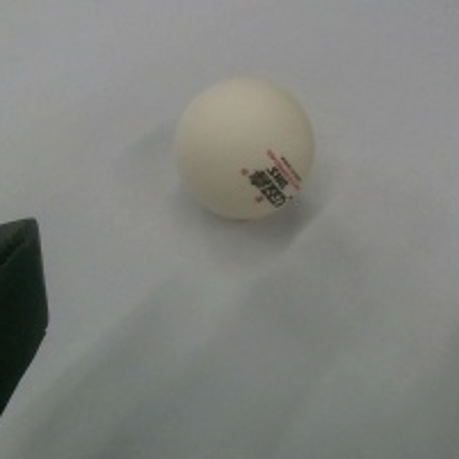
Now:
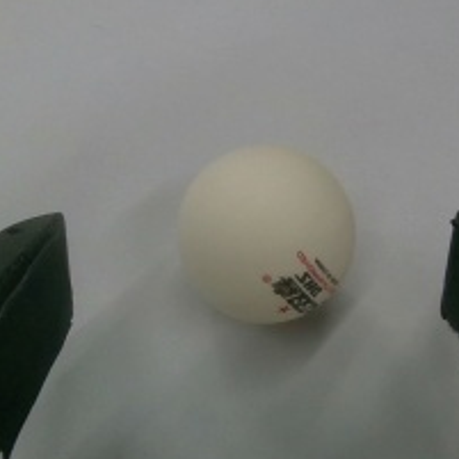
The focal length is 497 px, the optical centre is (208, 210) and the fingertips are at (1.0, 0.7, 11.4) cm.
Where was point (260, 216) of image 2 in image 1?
[238, 126]
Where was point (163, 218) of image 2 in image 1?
[159, 149]
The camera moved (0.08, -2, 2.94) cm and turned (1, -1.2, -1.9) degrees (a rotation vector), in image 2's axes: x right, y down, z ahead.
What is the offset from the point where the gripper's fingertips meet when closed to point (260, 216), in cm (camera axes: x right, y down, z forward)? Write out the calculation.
Same point in image 1: (238, 126)
Lens distortion: small
Without the rotation = (238, 126) rotated by (-1, 1.2, 1.9) degrees = (251, 136)
Parallax in y = 136 − 216 = -80 px
Pixels from centre = 136 − 210 = -74 px
Depth = (focal length × move down − pixels from centre × move ahead) / parallax = (497 × (-2) − (-74) × 2.94) / (-80) = (-994 − (-217.56)) / (-80) = -776.44 / (-80) = 9.7 cm
Right of the camera = (x − centre x) × depth / focal length = (260 − 208) × 9.7 / 497 = 1.0 cm
Down from the camera = (y − centre y) × depth / focal length = (216 − 210) × 9.7 / 497 = 0.1 cm
Offset = (right, down, depth) − fingertips = (1.0, 0.1, 9.7) − (1.0, 0.7, 11.4) = (0.0, -0.6, -1.7) cm
If I closed now, would that point be between the fingertips? maybe
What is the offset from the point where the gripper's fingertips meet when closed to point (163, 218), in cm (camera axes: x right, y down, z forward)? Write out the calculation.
Same point in image 1: (159, 149)
Lens distortion: small
Without the rotation = (159, 149) rotated by (-1, 1.2, 1.9) degrees = (171, 156)
Parallax in y = 156 − 218 = -62 px
Pixels from centre = 156 − 210 = -54 px
Depth = (focal length × move down − pixels from centre × move ahead) / parallax = (497 × (-2) − (-54) × 2.94) / (-62) = (-994 − (-158.76)) / (-62) = -835.24 / (-62) = 13.5 cm
Right of the camera = (x − centre x) × depth / focal length = (163 − 208) × 13.5 / 497 = -1.2 cm
Down from the camera = (y − centre y) × depth / focal length = (218 − 210) × 13.5 / 497 = 0.2 cm
Offset = (right, down, depth) − fingertips = (-1.2, 0.2, 13.5) − (1.0, 0.7, 11.4) = (-2.2, -0.5, 2.1) cm
If I closed now, would that point be between the fingertips? no
